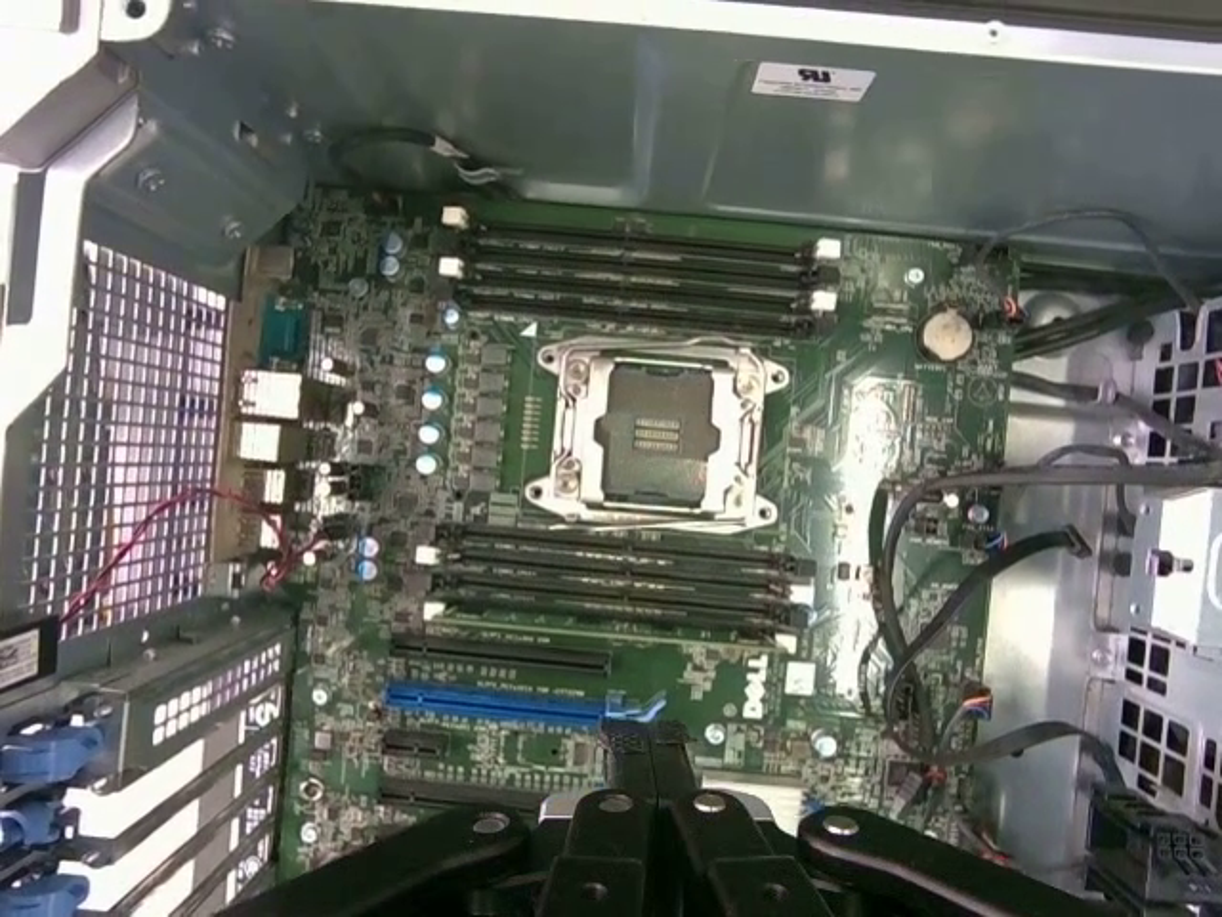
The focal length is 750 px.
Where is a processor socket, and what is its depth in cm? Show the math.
Location: (659, 421)
Edges: (652, 527), (661, 341)
Size in the image = √((661 - 652)² + (527 - 341)²) = 186 px
True size ≈ 7.7 cm
Distance from the camera = focal length · true size / size in the image = 750 · 7.7 / 186 = 31.0 cm
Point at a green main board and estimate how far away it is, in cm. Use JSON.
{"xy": [867, 411], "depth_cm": 31.2}
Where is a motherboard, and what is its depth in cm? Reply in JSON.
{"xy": [583, 447], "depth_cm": 31.0}
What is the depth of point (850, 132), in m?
0.23
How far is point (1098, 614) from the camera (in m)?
0.33
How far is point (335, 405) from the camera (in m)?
0.32
